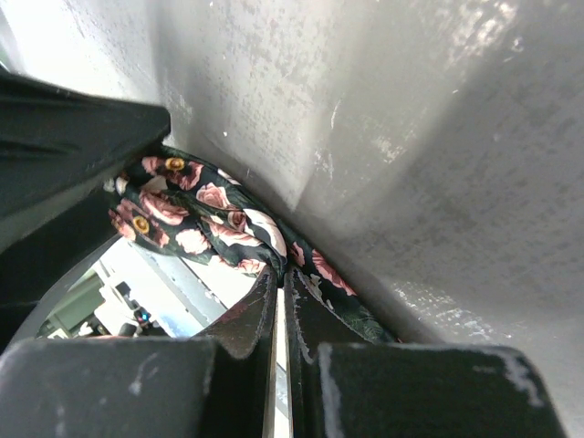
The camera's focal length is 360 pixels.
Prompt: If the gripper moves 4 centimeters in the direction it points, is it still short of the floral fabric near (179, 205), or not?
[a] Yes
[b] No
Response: [b] No

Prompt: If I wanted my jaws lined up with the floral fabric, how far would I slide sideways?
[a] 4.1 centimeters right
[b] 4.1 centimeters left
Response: [b] 4.1 centimeters left

